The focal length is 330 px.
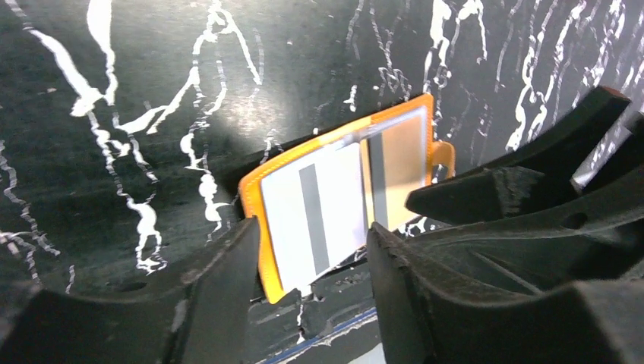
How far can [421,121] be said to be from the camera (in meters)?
0.236

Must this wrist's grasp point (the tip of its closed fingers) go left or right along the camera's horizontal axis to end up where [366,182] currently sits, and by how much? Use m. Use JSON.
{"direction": "right", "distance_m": 0.037}

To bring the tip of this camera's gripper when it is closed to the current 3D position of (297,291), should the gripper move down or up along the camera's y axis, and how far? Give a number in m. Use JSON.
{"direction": "down", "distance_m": 0.064}

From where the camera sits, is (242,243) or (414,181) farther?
(414,181)

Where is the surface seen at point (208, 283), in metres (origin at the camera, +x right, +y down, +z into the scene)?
(-0.027, 0.025, 0.082)

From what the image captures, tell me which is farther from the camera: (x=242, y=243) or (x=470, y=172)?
(x=470, y=172)

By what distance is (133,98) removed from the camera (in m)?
0.141

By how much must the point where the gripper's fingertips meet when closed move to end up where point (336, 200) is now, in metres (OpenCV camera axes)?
(0.016, -0.008, 0.069)

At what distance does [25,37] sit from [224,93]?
2.94 inches

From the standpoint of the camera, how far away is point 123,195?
15.4cm

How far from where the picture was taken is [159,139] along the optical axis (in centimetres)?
15.3

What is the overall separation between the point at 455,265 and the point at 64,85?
193 millimetres

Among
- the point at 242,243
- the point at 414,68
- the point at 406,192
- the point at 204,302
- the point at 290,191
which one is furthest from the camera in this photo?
the point at 406,192

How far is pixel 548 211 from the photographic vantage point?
0.143 m

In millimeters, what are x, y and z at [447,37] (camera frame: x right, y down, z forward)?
(92, -104, 229)

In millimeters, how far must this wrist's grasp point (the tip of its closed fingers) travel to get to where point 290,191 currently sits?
49

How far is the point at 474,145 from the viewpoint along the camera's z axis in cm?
30.0

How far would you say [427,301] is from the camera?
7.0cm

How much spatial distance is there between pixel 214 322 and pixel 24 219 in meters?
0.109

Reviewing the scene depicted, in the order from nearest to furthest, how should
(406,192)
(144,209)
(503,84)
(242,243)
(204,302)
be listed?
(204,302)
(242,243)
(144,209)
(406,192)
(503,84)

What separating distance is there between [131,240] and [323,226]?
11.2cm

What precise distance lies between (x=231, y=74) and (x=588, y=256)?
0.184 m

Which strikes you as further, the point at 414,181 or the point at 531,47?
the point at 531,47

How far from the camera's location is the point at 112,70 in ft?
0.437

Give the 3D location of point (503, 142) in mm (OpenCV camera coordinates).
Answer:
(186, -42, 325)

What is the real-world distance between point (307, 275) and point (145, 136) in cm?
13.7

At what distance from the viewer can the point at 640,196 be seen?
0.118 metres
